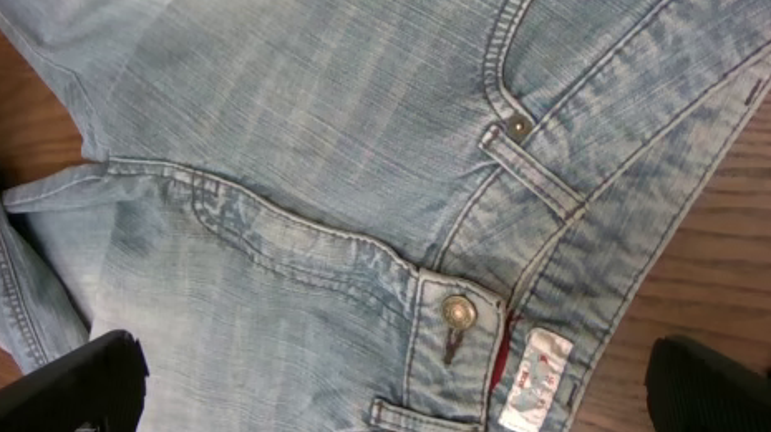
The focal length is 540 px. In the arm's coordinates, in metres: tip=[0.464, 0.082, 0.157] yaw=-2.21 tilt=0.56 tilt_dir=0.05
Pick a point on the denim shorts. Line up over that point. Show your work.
Denim shorts: at (408, 75)
Going straight down, the gripper lands at: (528, 240)
Offset right in the image ≈ -0.059 m
Offset up in the image ≈ 0.079 m
Image right, in the arm's axes = (cos(yaw), sin(yaw)) = (cos(-2.21), sin(-2.21)) = (-0.597, -0.803)
Image up, in the arm's axes = (-sin(yaw), cos(yaw)) = (0.803, -0.597)
Move = offset right · image right + offset up · image up = -0.059 · (-0.597, -0.803) + 0.079 · (0.803, -0.597) = (0.099, 0.000) m
Goal = tip + move = (0.464, 0.082) + (0.099, 0.000) = (0.563, 0.082) m
Distance to move = √(0.099² + 0.000²) = 0.099 m
Lined up already (within 0.02 m)? 0.099 ≥ 0.02, so no
